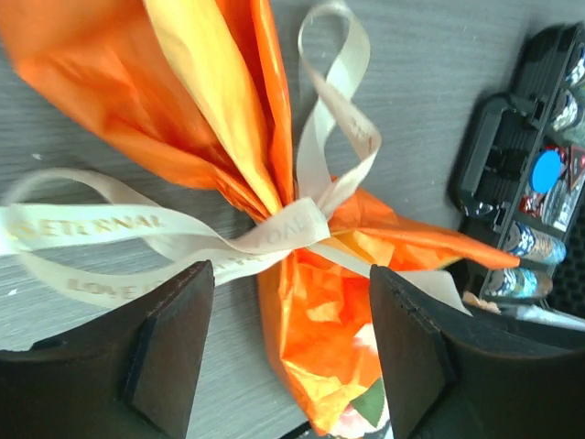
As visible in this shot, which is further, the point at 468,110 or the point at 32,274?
the point at 468,110

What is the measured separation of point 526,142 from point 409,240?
10.26 inches

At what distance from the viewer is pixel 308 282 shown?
10.77 inches

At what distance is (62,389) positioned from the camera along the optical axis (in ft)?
0.18

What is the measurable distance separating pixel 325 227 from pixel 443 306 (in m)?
0.13

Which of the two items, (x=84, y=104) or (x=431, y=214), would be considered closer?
(x=84, y=104)

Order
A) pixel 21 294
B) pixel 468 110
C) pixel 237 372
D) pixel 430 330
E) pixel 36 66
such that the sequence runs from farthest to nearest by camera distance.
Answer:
pixel 468 110 → pixel 237 372 → pixel 21 294 → pixel 36 66 → pixel 430 330

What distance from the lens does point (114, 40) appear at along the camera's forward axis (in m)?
0.19

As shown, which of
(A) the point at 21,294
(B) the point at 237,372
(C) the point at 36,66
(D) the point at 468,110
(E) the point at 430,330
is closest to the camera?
(E) the point at 430,330

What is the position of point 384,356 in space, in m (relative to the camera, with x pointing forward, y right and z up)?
(0.121, 0.028, -0.042)

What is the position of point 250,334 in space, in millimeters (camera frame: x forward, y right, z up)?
(320, -34, -93)

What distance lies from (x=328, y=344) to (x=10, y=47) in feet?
0.82

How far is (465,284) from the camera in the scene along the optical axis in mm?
465

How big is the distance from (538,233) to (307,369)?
37.0 cm

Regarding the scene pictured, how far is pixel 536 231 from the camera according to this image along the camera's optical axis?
483 mm

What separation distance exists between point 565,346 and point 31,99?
0.874ft

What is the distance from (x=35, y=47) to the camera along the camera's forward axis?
18.0 cm

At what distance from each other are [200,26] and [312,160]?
14.1 centimetres

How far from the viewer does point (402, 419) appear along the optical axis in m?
0.10

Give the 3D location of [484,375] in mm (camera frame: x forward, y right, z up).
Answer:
(58, 29, -23)

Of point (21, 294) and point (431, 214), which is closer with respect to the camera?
point (21, 294)

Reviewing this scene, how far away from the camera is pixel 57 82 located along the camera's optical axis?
184 mm

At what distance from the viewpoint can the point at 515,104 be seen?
0.42m
